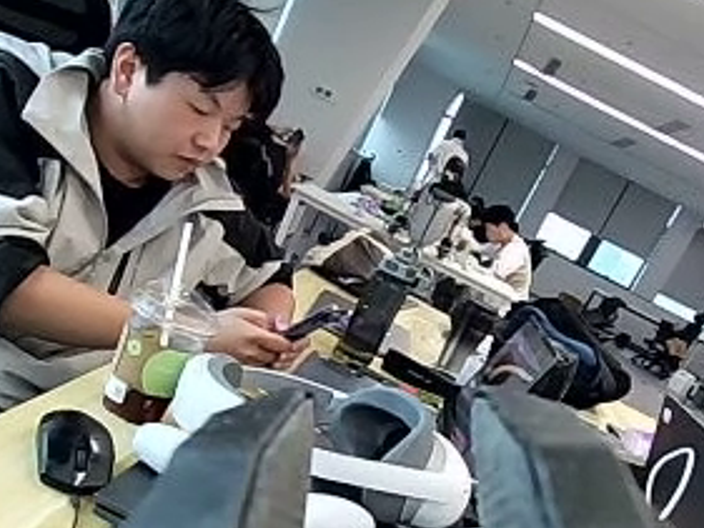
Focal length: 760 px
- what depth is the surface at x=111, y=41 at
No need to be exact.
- 1069mm.
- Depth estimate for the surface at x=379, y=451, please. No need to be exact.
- 785mm.
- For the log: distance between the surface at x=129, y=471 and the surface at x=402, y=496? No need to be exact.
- 252mm.
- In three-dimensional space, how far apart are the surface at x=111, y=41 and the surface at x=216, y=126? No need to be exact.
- 169mm.
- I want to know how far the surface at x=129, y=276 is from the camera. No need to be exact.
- 1140mm.
